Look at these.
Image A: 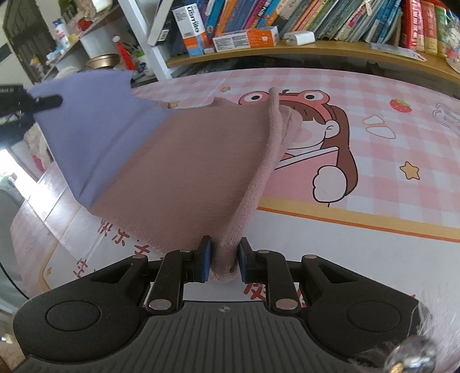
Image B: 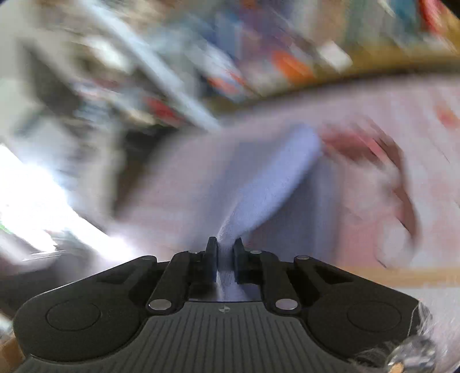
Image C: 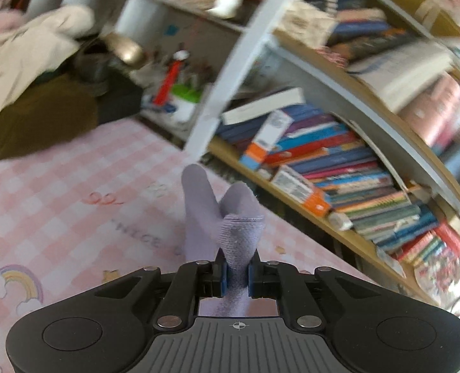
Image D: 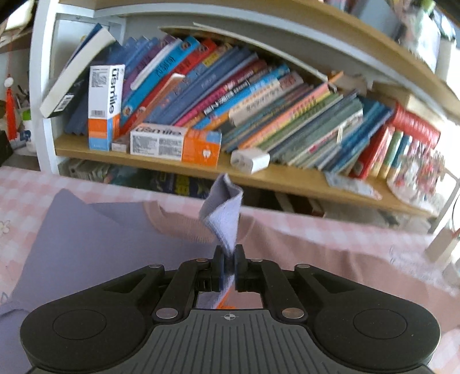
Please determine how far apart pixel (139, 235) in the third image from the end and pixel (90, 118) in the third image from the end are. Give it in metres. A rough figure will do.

~0.98 m.

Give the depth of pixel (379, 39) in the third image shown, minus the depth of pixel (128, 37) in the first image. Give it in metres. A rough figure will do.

-0.37 m.

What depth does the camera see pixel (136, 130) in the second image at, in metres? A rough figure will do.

~0.71 m.

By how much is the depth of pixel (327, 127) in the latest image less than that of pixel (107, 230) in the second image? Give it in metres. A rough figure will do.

0.21 m.

